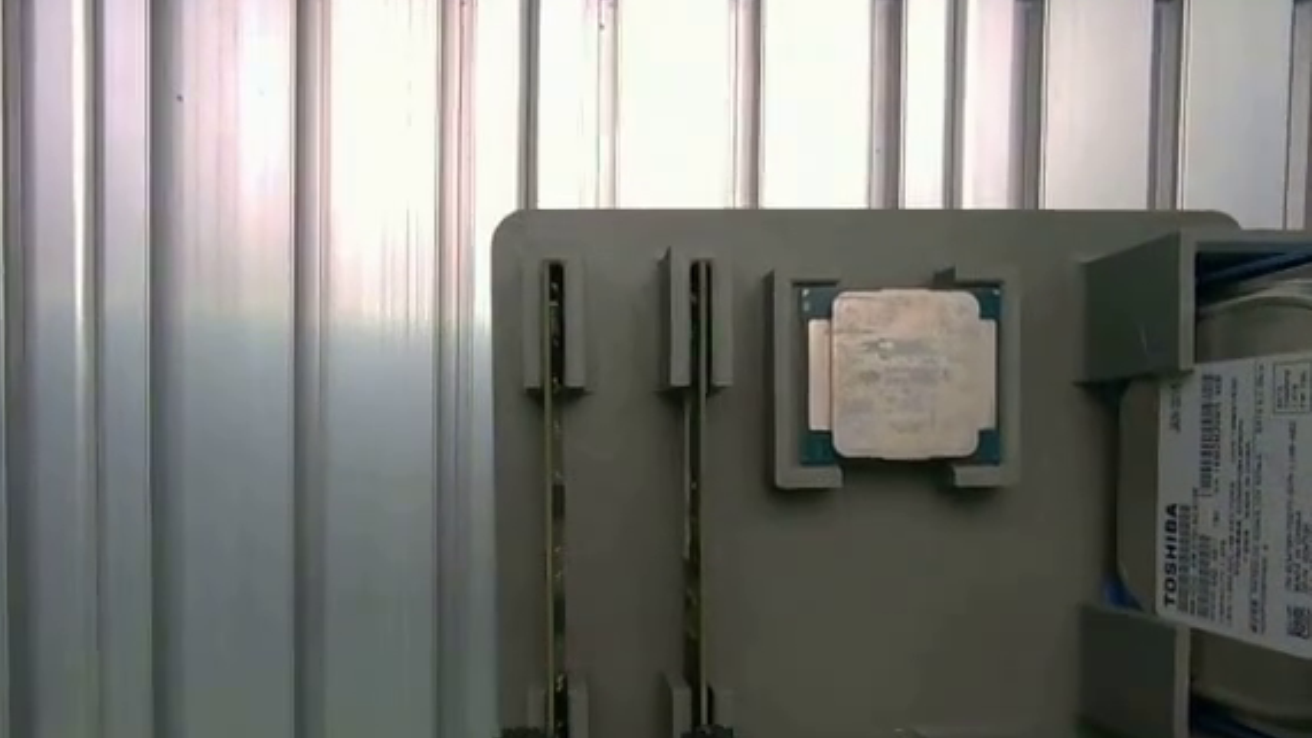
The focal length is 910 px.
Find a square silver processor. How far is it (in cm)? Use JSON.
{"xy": [901, 369], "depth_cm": 23.1}
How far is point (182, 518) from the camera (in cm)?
24.7
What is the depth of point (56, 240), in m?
0.245
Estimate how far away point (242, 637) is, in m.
0.249
